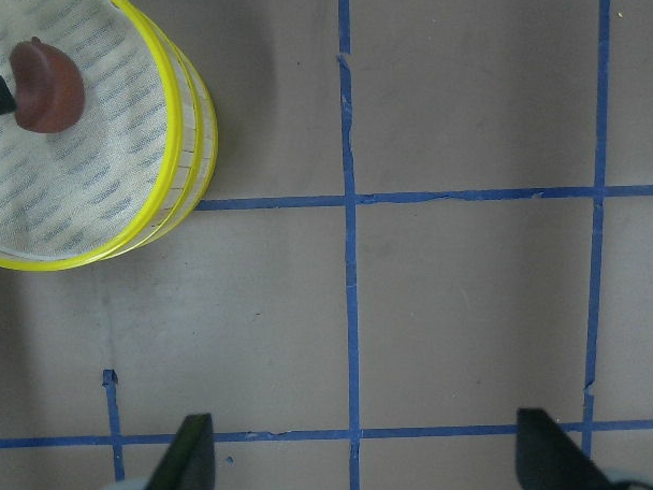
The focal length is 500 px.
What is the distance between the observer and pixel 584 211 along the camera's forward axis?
0.475 meters

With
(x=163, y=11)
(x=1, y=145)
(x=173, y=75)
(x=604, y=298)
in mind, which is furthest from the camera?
(x=604, y=298)

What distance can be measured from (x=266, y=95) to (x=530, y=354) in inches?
14.09

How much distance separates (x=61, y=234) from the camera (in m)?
0.390

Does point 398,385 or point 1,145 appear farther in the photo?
point 398,385

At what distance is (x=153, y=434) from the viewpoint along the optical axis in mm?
513

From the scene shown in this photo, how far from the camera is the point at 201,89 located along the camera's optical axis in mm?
427

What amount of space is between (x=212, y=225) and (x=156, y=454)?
247mm

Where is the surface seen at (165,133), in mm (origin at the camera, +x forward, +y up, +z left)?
(381, 85, 123)

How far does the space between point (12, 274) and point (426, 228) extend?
409 mm

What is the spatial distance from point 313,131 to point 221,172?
9.5cm

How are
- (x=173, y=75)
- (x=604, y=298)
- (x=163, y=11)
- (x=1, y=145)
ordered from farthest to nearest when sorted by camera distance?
(x=604, y=298), (x=163, y=11), (x=1, y=145), (x=173, y=75)

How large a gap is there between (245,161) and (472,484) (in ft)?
1.311

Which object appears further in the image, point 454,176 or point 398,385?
point 398,385

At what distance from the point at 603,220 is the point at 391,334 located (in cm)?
22.9

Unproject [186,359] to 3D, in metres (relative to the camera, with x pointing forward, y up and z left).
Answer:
(0.501, -0.115, 0.140)

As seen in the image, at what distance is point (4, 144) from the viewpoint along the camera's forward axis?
1.261ft

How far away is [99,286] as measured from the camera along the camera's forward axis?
491 mm

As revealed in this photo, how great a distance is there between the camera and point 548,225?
1.566 ft

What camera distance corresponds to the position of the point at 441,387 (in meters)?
0.502

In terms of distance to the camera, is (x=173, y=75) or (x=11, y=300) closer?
(x=173, y=75)

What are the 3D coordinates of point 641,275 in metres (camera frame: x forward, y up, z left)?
(0.483, -0.030, -0.305)

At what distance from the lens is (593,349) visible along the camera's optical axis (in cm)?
49.5
